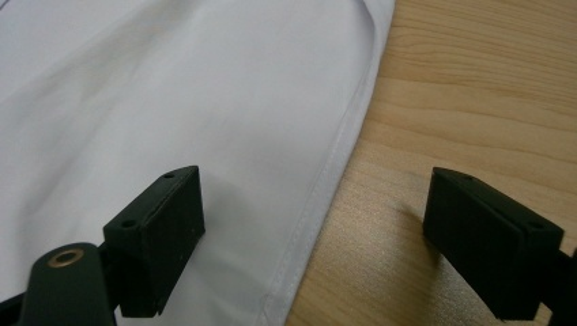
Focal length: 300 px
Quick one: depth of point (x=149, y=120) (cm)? 12.8 cm
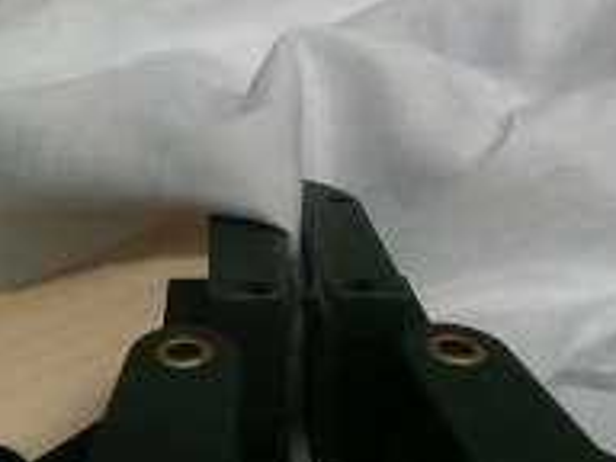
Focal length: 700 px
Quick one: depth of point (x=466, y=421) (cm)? 6.5 cm
